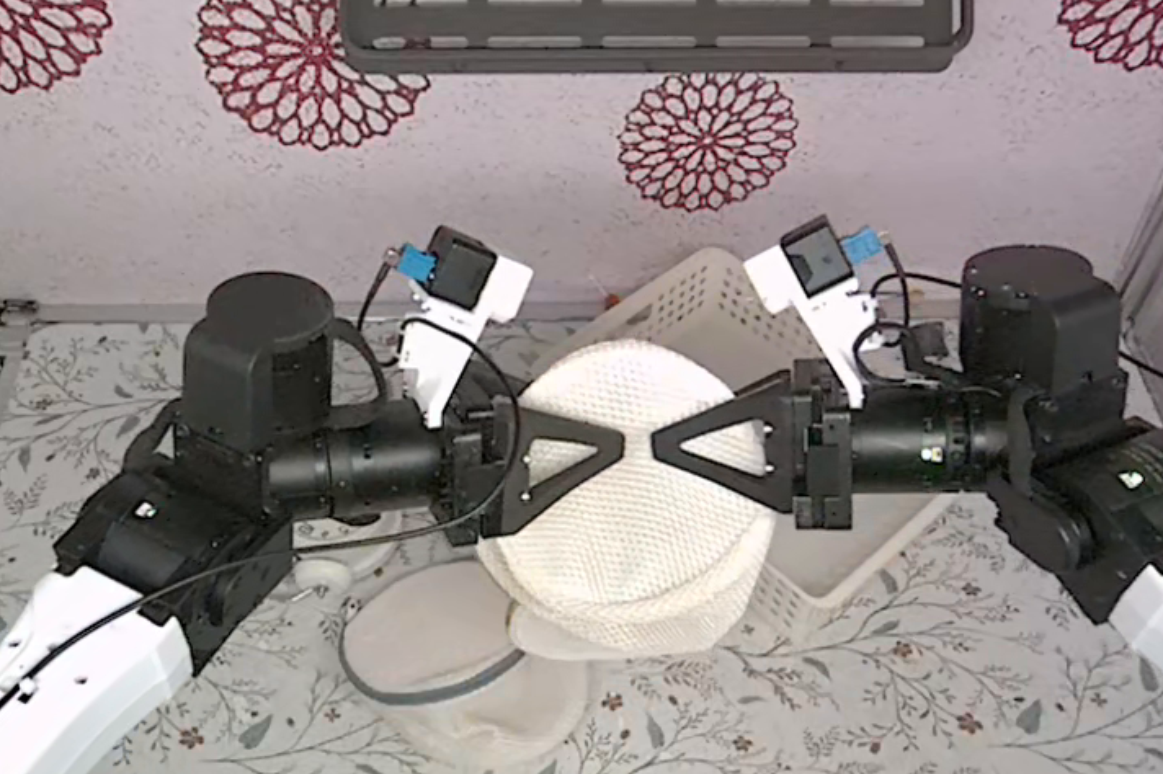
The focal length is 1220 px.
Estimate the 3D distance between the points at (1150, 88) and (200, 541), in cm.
99.5
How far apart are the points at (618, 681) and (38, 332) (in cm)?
69.2
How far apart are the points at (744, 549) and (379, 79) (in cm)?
62.4
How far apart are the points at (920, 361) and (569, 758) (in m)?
0.465
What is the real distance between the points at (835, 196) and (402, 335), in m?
0.738
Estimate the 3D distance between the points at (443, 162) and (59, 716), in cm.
78.7
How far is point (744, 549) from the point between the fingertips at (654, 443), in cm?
7.5
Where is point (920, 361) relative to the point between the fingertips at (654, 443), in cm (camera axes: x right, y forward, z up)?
12.4, -5.6, 4.1
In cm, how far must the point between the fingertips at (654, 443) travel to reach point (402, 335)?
15.4
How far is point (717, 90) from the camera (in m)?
1.116
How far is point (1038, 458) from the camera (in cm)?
56.0
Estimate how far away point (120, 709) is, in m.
0.495
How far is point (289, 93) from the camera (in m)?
1.102
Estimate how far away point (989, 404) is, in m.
0.594
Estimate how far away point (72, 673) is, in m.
0.481
